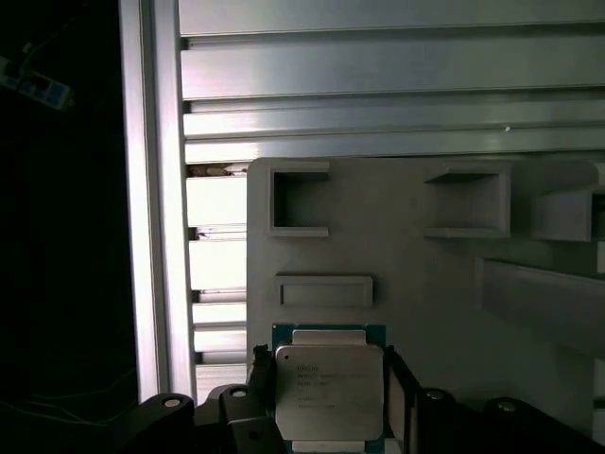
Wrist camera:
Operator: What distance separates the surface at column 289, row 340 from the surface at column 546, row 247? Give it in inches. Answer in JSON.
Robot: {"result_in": 7.0}
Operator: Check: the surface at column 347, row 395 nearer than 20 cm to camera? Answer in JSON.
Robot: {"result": true}
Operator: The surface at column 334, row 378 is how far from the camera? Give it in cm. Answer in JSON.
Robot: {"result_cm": 14.5}
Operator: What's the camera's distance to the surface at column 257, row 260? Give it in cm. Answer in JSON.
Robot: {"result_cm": 23.1}
